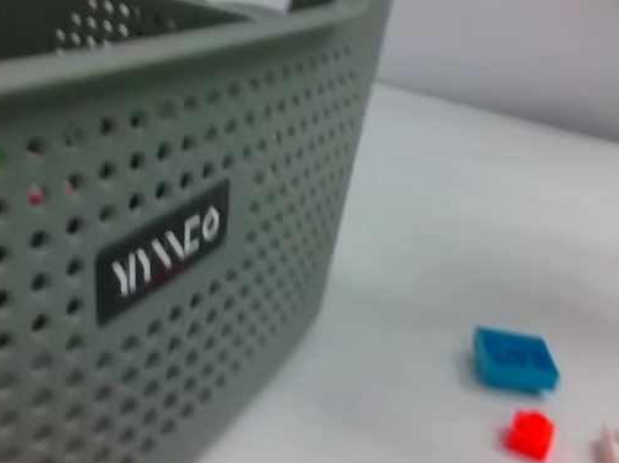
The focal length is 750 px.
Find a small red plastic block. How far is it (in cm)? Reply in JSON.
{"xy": [529, 437], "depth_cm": 30.1}
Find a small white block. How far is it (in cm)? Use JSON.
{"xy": [609, 441], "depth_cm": 30.6}
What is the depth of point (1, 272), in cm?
15.3
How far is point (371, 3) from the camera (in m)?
0.27
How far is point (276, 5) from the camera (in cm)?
71.5
